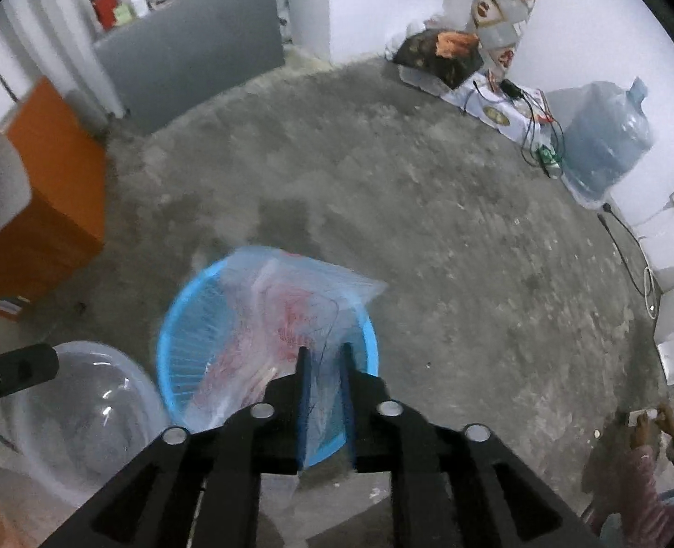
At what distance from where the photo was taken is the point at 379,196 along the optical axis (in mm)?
618

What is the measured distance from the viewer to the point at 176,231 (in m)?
0.585

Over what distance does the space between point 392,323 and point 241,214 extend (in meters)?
0.392

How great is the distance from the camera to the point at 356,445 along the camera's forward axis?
67 millimetres

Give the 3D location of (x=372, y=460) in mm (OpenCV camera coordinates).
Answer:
(10, 49, 64)

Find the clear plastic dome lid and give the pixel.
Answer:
(77, 411)

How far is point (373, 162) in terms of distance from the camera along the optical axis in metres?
0.654

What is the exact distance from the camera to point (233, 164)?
0.653 metres

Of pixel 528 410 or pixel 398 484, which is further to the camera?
pixel 528 410

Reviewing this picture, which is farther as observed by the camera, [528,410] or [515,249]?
[515,249]

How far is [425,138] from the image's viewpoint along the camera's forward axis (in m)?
0.695

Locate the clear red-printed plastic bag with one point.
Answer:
(286, 312)

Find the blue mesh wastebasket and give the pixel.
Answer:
(171,336)

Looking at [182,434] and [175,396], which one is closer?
[182,434]

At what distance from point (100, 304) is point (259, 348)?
0.642m

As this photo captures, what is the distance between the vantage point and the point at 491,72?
2.226 ft

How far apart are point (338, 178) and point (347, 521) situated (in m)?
0.719

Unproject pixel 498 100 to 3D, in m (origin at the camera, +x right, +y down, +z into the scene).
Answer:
(0.500, -0.534, 0.660)

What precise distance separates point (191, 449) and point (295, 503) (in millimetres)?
500

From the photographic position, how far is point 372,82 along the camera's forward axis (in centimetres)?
79.5
